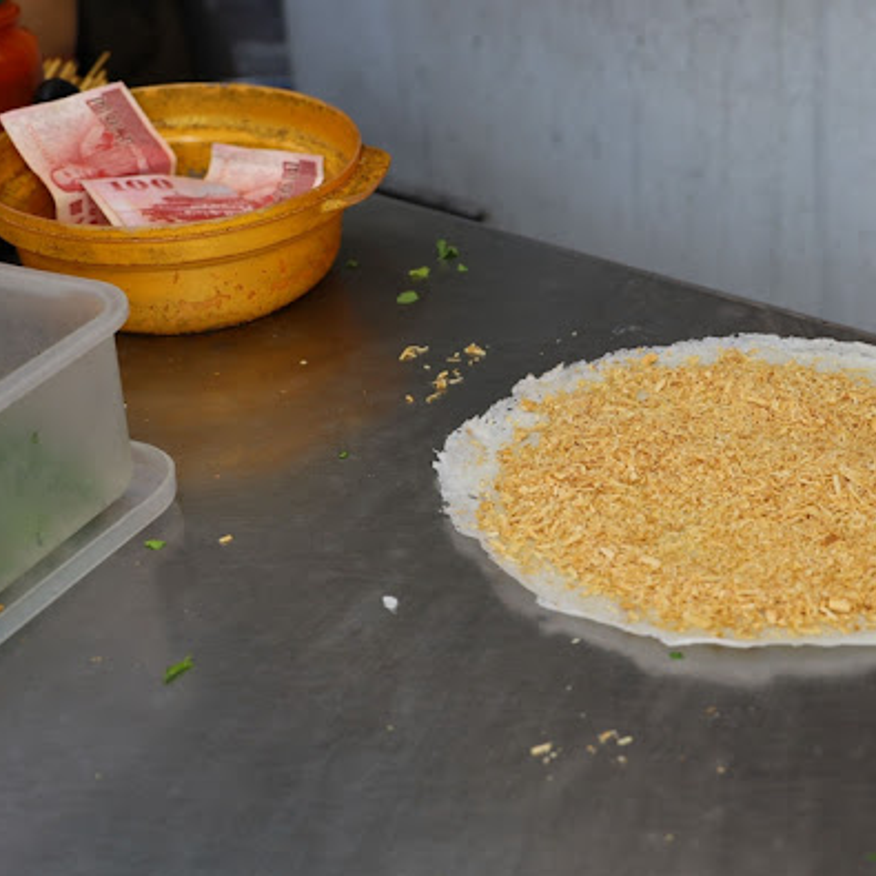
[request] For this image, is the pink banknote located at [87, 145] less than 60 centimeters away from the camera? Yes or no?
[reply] no
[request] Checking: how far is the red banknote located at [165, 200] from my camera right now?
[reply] 112.3 centimeters
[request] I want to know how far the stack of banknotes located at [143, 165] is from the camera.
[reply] 115.0 centimeters
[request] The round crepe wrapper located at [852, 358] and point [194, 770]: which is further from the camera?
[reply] the round crepe wrapper located at [852, 358]
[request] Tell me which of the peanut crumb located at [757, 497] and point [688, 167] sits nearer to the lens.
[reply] the peanut crumb located at [757, 497]
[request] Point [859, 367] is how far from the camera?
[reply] 106.9 centimeters
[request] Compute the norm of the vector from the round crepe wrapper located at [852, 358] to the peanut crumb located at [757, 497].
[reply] 14.5 centimeters
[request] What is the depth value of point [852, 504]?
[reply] 95.4 centimeters
